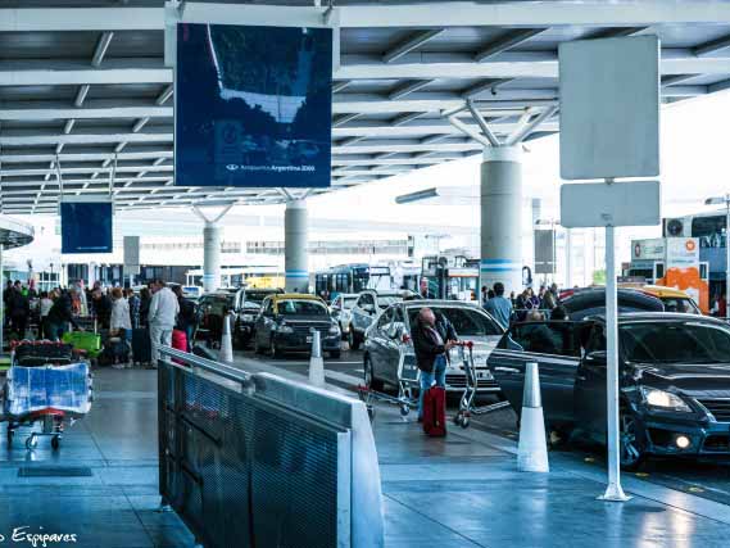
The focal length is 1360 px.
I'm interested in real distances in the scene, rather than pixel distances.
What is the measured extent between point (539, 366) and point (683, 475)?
2706 mm

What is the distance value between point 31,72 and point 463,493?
73.1ft

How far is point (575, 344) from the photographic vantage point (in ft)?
51.3

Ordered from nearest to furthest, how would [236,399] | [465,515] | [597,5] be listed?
[236,399] < [465,515] < [597,5]

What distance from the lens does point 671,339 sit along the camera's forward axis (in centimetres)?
1482

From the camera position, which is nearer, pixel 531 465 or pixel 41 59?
pixel 531 465

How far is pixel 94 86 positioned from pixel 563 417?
79.5ft

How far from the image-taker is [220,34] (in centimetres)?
1571

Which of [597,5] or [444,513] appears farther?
[597,5]

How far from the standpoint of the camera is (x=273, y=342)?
35598 mm

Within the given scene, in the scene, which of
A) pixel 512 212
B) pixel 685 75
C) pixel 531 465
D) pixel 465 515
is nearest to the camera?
pixel 465 515

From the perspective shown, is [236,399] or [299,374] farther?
[299,374]

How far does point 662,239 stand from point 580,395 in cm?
3044

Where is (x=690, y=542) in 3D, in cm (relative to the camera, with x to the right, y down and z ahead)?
(223, 184, 935)

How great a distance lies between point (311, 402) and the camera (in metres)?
5.69

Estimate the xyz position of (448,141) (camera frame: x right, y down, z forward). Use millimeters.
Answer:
(3110, -4928, 50825)

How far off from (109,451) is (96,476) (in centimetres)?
195

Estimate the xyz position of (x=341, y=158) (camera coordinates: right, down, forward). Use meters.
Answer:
(-0.95, -4.74, 55.90)

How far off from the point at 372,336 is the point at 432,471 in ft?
35.4

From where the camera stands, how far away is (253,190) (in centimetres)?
7293

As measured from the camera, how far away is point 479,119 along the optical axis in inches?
1598

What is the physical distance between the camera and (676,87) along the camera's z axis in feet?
125

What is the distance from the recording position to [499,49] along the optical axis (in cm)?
3034
